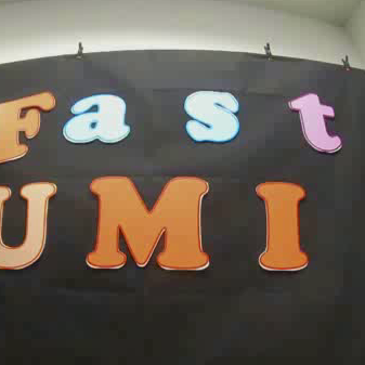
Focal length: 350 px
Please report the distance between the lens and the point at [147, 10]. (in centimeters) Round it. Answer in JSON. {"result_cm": 195}
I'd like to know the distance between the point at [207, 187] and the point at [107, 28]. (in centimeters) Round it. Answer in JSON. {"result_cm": 132}
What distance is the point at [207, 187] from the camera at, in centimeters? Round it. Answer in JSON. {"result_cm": 117}
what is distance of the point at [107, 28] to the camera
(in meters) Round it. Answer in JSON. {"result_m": 1.83}
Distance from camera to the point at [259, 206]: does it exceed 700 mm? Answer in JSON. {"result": true}
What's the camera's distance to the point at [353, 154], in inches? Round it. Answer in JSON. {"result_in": 50}
